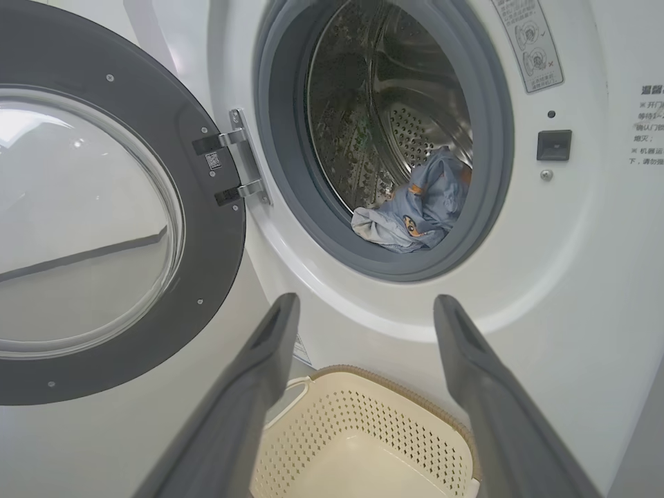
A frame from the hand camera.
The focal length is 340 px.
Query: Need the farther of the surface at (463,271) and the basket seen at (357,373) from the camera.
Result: I think the basket seen at (357,373).
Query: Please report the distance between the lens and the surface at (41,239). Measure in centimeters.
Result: Its depth is about 40.7 centimeters.
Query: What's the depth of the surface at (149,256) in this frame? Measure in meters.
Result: Looks like 0.469 meters.
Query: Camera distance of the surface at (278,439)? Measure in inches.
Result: Roughly 19.4 inches from the viewpoint.
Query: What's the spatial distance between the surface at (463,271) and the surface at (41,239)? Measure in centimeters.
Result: I get 47.8 centimeters.
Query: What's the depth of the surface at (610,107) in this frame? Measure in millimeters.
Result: Approximately 197 millimeters.
